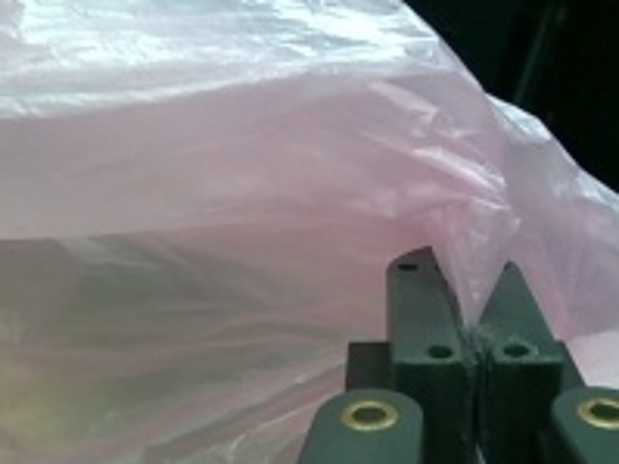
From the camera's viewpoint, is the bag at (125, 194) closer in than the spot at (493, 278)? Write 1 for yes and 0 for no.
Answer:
0
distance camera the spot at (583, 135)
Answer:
Somewhere near 1.839 meters.
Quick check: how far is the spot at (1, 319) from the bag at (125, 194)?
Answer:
Just about 0.040 meters.
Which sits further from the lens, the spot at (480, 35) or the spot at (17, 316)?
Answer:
The spot at (480, 35), by depth.
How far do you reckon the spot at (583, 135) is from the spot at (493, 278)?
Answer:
approx 1.914 meters
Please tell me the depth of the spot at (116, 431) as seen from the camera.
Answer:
Approximately 0.151 meters.
